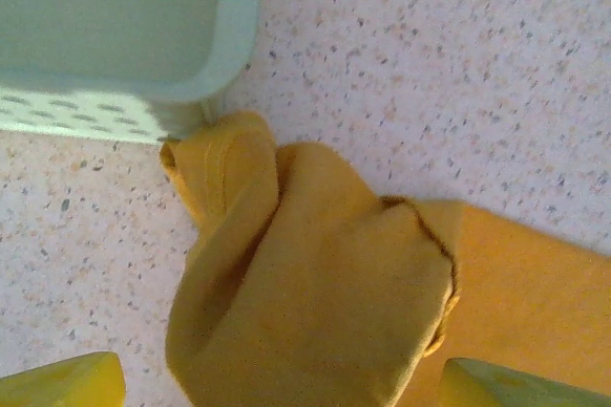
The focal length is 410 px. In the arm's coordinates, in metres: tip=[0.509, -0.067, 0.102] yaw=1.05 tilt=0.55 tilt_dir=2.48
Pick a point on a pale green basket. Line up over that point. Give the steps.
Pale green basket: pixel (105, 58)
Where the gripper would land: (264, 320)
Error right in the picture ≈ -0.072 m
Error up in the picture ≈ 0.117 m
Picture right, in the arm's axes = (cos(yaw), sin(yaw)) = (cos(1.05), sin(1.05)) = (0.498, 0.867)
Picture up, in the arm's axes = (-sin(yaw), cos(yaw)) = (-0.867, 0.498)
Move = error right × picture right + error up × picture up = -0.072 × (0.498, 0.867) + 0.117 × (-0.867, 0.498) = (-0.137, -0.004) m
New position = tip + move = (0.509, -0.067) + (-0.137, -0.004) = (0.372, -0.071) m
Length of the move = √((-0.137)² + (-0.004)²) = 0.137 m
Lined up already (within 0.02 m)? 0.137 ≥ 0.02, so no
